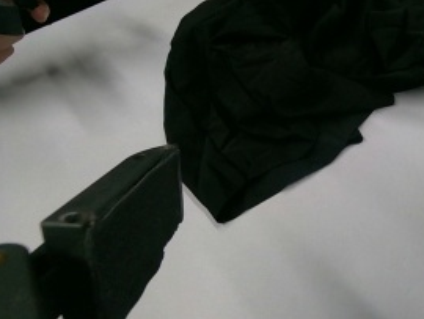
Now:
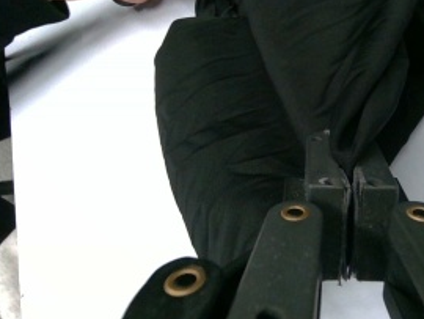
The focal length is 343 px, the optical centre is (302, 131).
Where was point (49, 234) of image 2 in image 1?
hidden
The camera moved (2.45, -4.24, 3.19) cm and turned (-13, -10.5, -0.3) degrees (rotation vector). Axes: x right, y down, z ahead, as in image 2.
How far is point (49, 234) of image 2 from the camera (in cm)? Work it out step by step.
In image 1: hidden, so can't triangulate
Estimated depth ≈ 21.8 cm
